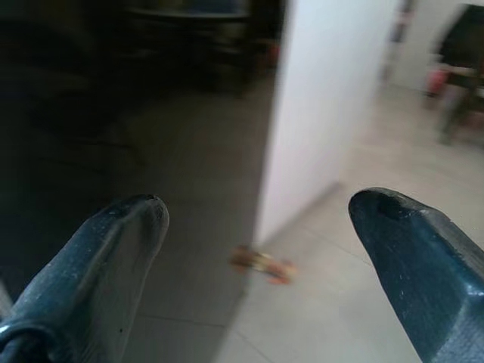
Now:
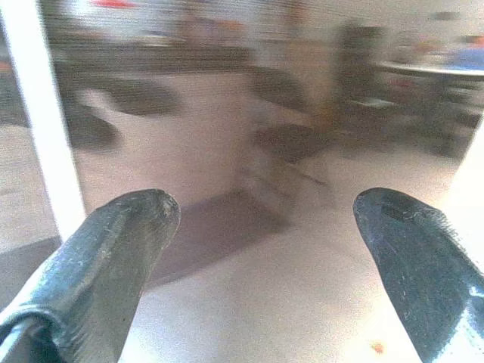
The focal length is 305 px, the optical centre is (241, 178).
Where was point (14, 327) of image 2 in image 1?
on the gripper
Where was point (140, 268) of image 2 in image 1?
on the gripper
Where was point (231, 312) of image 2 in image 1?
hidden
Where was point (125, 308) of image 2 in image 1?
on the gripper
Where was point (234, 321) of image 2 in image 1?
hidden
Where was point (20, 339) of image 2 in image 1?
on the gripper
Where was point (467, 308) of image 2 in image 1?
on the gripper
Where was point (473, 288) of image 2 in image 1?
on the gripper
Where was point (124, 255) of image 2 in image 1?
on the gripper
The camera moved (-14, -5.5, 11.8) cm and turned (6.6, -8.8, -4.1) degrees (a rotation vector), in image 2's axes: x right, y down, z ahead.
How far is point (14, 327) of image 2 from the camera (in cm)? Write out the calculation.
Same point in image 1: it moves with the camera, so can't triangulate
Depth ~ 6.0 cm
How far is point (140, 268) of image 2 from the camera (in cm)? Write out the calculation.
Same point in image 1: it moves with the camera, so can't triangulate
Depth ~ 7.5 cm
